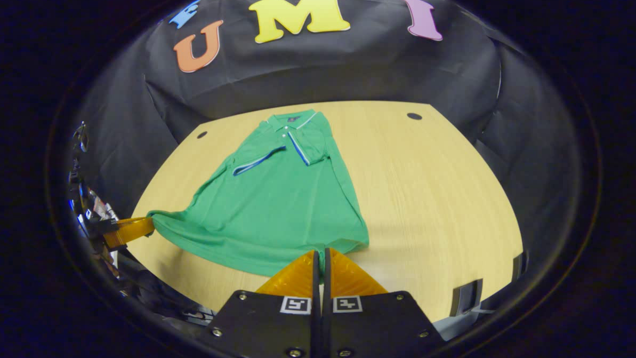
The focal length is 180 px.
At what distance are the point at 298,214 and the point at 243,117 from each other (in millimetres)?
593

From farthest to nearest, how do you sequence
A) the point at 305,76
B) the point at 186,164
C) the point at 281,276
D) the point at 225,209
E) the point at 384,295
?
the point at 305,76 → the point at 186,164 → the point at 225,209 → the point at 281,276 → the point at 384,295

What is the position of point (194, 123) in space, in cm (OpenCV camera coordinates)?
(-67.8, -34.5, 70.2)

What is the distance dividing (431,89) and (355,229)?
0.704 meters

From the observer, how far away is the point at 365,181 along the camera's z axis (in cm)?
32.0

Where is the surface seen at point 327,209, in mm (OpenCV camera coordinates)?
(16, 59, 283)

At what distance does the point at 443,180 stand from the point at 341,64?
544 millimetres

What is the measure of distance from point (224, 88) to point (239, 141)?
35.8 cm

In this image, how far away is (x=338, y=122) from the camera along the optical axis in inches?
19.46

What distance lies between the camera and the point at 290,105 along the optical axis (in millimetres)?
649

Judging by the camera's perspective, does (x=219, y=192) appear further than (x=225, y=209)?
Yes

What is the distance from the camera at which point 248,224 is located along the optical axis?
0.278m

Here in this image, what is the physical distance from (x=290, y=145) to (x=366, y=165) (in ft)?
0.655

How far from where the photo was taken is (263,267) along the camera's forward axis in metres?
0.219

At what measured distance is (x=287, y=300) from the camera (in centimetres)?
6.3

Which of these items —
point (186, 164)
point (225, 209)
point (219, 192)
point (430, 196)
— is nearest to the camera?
point (430, 196)

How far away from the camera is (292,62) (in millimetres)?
486

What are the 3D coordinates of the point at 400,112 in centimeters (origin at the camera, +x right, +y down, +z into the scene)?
(29.1, -26.7, 51.3)

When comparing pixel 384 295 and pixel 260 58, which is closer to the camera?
pixel 384 295

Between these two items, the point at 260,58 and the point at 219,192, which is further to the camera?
the point at 260,58

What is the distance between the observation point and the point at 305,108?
61.0cm

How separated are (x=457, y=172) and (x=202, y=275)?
1.896ft

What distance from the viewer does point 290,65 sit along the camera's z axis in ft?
1.629
